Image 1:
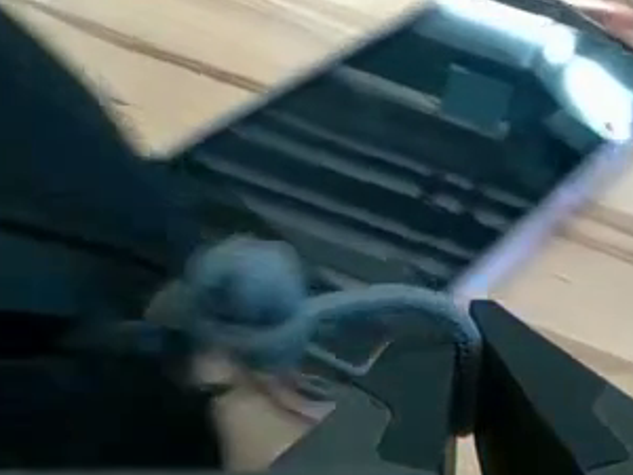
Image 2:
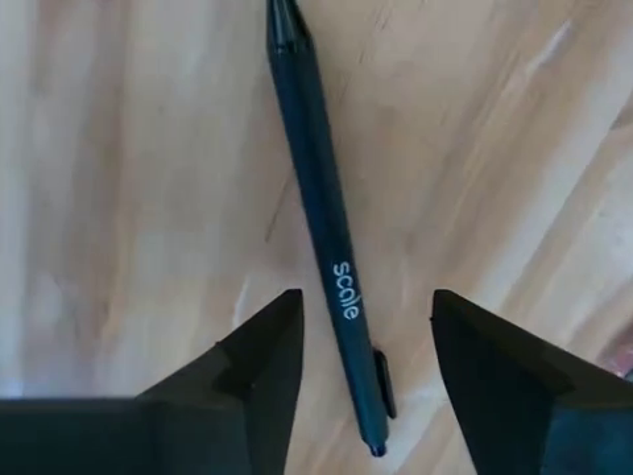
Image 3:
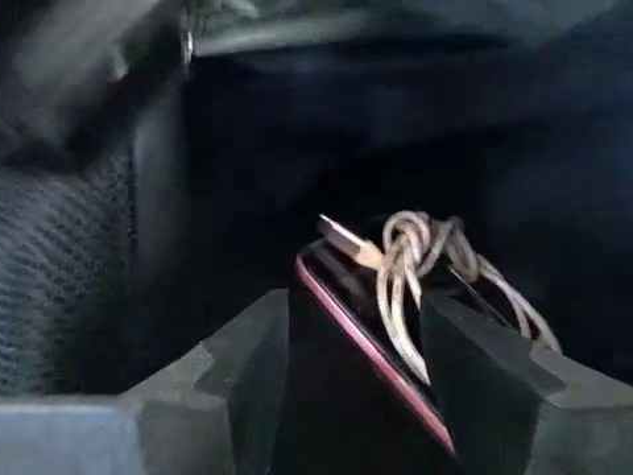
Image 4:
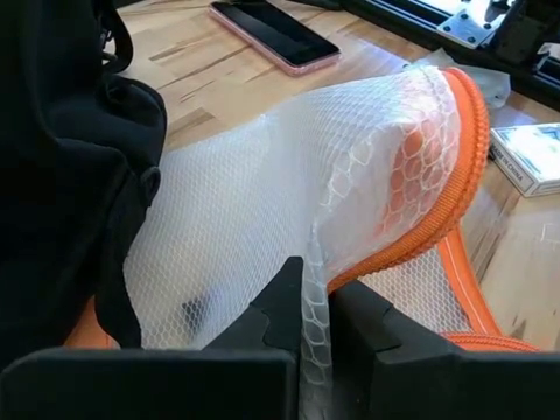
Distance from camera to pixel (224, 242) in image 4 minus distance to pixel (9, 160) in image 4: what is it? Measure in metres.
Around 0.057 meters, I think.
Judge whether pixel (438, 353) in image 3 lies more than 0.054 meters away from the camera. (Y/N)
Y.
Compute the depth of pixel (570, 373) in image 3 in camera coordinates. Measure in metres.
It's about 0.064 meters away.
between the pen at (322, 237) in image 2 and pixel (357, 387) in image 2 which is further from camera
Pixel (357, 387) in image 2 is the more distant one.
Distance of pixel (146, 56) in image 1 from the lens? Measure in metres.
Approximately 0.200 meters.
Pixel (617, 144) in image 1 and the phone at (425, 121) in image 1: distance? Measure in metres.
It's about 0.058 meters.
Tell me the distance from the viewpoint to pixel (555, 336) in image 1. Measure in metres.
Its depth is about 0.156 meters.
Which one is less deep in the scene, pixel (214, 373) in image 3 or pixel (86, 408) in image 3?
Pixel (86, 408) in image 3 sits closer.
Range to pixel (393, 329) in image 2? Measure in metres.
Estimated at 0.124 meters.
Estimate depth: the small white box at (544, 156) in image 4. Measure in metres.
Roughly 0.330 meters.
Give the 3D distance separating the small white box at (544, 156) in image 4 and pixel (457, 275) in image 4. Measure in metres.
Somewhere around 0.169 meters.
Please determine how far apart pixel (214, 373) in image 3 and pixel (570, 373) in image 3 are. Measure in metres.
roughly 0.053 meters
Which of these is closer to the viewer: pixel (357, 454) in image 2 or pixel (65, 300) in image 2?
Pretty sure it's pixel (65, 300) in image 2.
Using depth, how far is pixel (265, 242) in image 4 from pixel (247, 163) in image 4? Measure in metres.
0.056 meters or so.
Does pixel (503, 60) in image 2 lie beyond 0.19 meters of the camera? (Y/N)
N.
